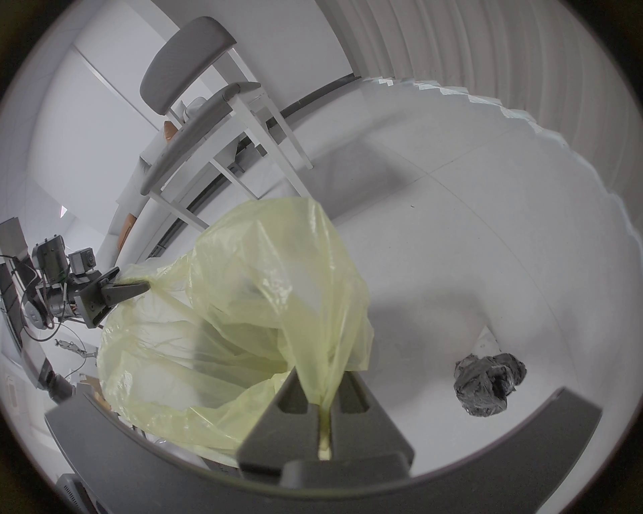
3D dist the spot at [375, 322] to the spot at [405, 199] (centimetres): 35.1
direct distance the spot at [172, 166]–the spot at [203, 158] (centimetres): 7.8
straight-line distance the spot at [176, 183] to the spot at [294, 100] (centimetres): 189.4
depth diff the spot at [208, 176] - the spot at [375, 322] (centimetres): 74.4
range to the spot at [294, 100] (centimetres): 147.4
